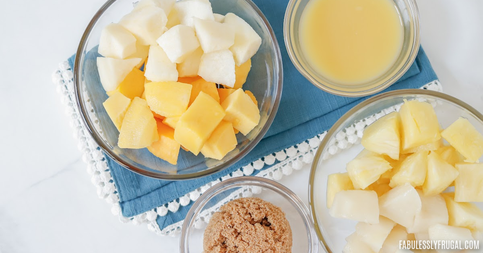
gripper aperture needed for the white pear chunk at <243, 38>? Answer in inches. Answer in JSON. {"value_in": 0.8}
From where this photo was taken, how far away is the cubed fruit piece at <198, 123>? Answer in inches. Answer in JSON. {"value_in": 10.4}
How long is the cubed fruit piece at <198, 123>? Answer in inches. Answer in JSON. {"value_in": 1.3}
